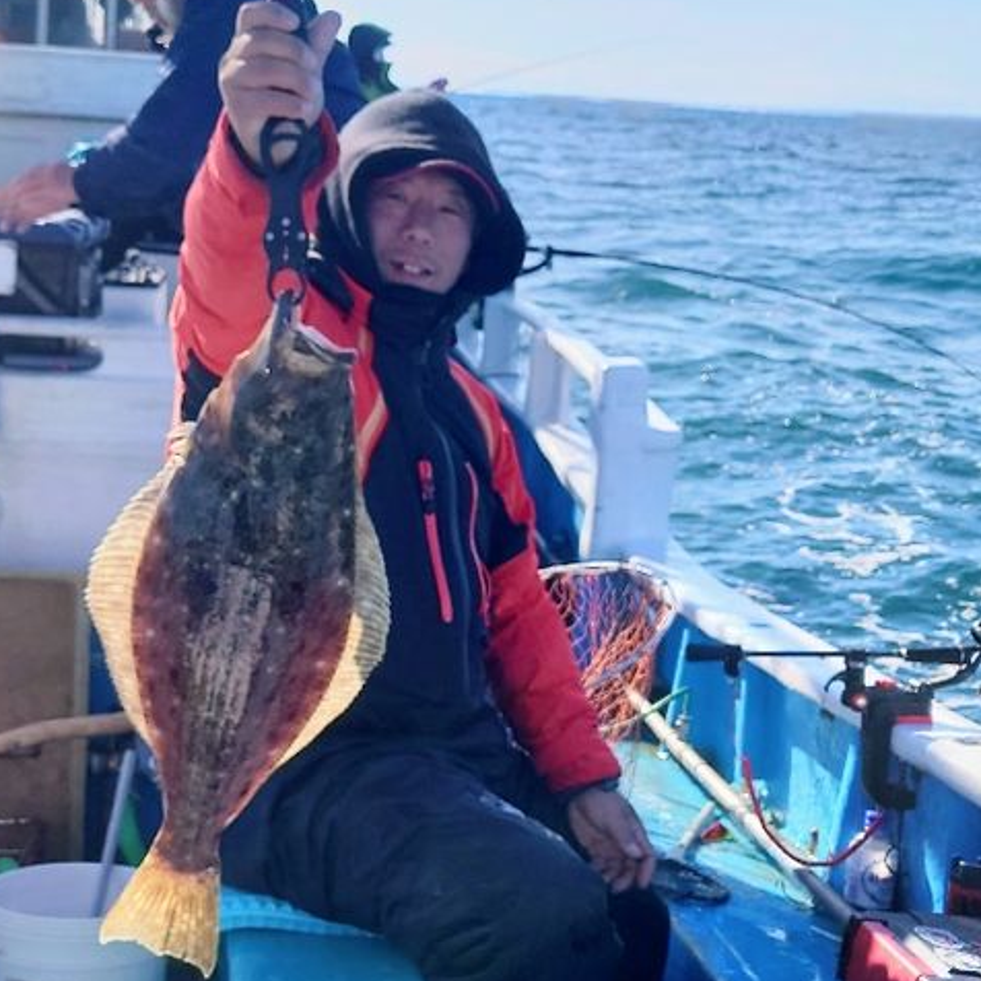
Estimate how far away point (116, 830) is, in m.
3.32
